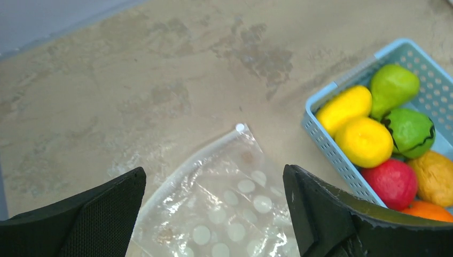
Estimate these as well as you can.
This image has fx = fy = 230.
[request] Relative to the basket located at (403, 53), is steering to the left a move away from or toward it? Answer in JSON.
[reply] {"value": "away from"}
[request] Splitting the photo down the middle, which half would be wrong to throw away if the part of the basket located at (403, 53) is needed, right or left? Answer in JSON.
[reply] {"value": "right"}
